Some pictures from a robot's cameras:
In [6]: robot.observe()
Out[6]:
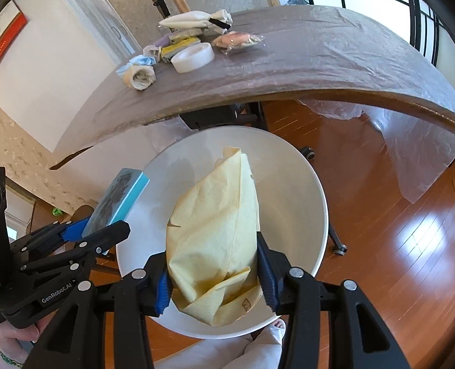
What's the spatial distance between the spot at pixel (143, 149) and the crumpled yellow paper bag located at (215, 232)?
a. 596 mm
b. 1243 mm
a

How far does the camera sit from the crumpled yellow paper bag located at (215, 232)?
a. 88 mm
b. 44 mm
a

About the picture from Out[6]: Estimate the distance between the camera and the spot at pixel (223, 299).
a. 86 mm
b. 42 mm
a

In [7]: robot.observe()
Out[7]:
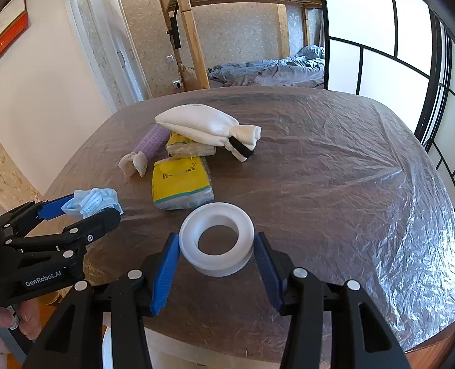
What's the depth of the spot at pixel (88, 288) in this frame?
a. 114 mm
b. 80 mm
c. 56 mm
c

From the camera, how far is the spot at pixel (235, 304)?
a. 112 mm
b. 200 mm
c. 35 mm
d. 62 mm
a

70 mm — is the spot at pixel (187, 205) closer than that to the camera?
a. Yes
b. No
b

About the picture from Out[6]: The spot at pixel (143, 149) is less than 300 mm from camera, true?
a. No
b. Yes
a

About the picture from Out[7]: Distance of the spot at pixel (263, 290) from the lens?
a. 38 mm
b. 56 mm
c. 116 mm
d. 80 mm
c

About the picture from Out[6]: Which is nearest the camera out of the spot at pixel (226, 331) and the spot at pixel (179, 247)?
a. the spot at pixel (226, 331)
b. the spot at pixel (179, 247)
b

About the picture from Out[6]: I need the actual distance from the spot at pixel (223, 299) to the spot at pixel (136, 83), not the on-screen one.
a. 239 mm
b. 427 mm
a

